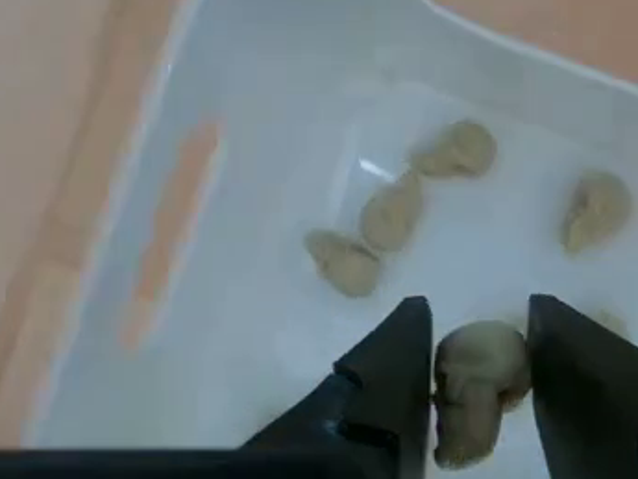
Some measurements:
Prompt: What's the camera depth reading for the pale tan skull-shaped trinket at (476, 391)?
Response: Estimated at 90 mm.

